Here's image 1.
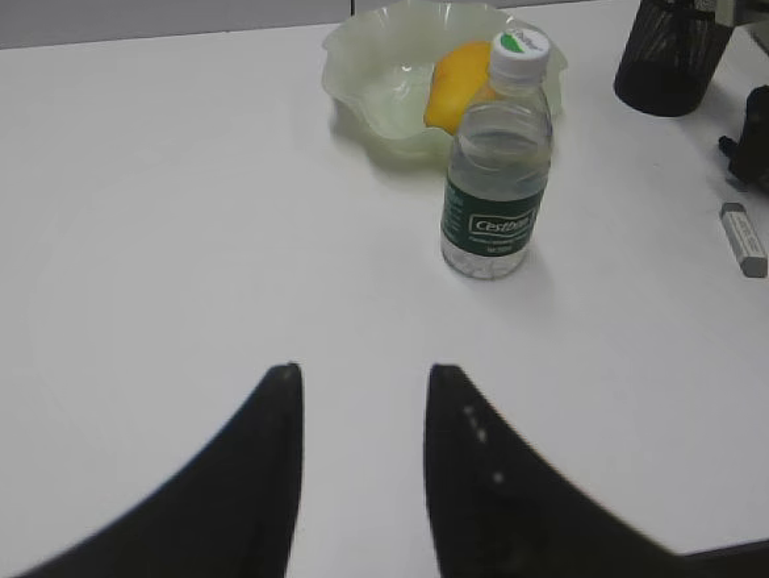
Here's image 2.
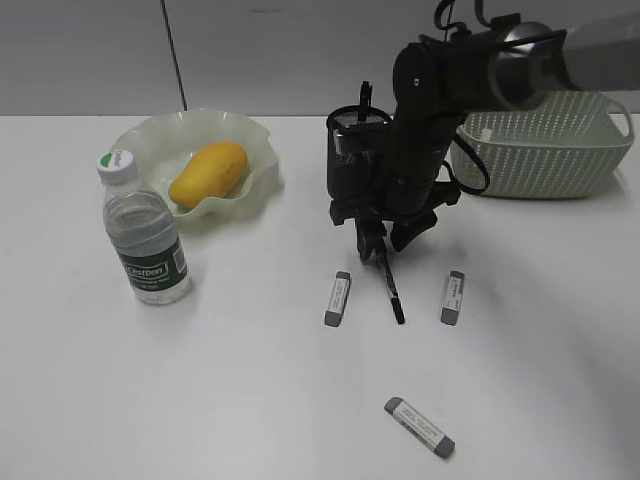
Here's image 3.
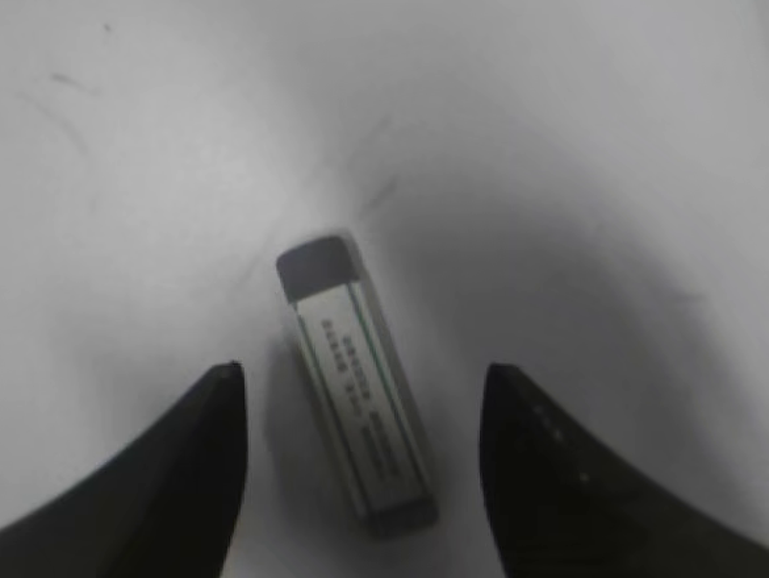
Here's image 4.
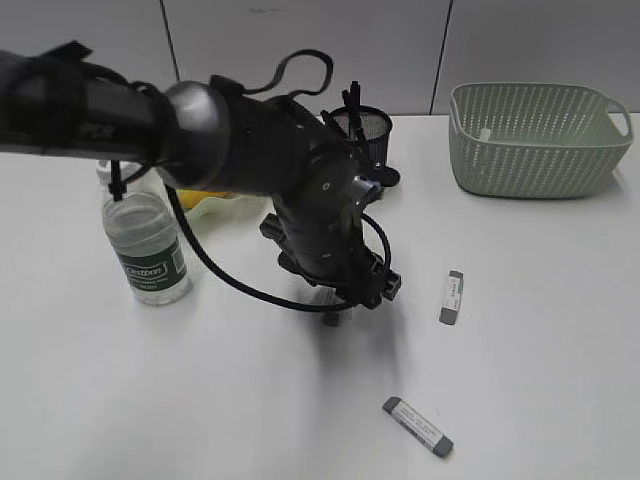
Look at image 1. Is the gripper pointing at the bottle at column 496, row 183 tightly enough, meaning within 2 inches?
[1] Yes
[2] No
2

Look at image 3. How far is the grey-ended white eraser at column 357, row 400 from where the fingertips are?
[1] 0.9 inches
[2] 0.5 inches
2

